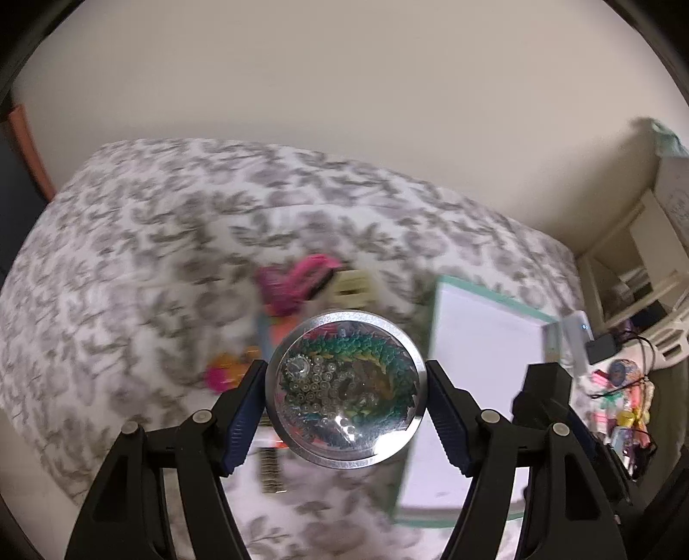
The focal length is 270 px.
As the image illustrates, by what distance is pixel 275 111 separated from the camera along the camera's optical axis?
0.390m

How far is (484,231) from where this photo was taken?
40.9cm

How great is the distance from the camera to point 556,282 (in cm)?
39.3

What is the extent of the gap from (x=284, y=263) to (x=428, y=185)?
300 mm

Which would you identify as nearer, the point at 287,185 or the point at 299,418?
the point at 299,418

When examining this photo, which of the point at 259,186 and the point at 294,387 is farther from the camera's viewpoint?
the point at 259,186

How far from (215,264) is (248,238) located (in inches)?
2.25

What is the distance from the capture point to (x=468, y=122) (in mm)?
339

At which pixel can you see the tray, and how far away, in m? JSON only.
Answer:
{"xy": [482, 345], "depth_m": 0.310}

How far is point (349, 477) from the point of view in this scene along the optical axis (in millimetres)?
225

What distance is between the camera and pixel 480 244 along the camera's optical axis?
393 mm

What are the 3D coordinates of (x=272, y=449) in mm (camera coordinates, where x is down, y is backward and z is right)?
(146, -216, -68)

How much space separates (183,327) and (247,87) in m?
0.426

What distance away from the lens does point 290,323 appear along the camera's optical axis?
0.269 metres

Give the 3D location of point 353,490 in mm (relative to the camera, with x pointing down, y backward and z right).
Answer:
(198, -219, 10)

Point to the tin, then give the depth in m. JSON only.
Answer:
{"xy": [346, 384], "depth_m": 0.104}

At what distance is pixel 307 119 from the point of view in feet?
1.303

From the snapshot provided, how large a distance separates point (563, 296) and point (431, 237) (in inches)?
12.10

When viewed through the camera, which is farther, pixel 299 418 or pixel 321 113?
pixel 321 113
